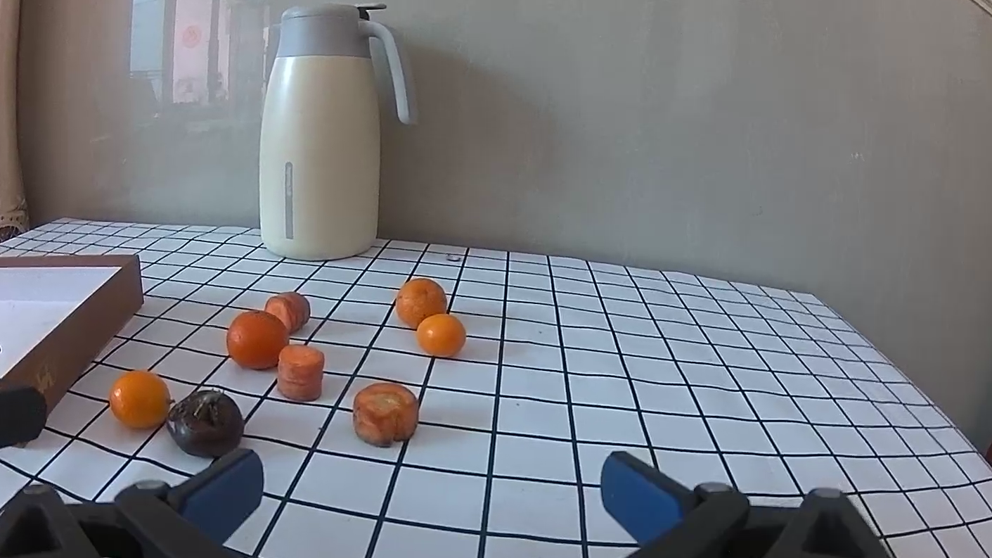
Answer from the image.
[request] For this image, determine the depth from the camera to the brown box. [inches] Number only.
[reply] 15.2
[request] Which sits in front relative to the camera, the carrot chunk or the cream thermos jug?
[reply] carrot chunk
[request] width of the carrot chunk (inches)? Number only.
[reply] 1.4
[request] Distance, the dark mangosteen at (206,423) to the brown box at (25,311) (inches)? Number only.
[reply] 12.1
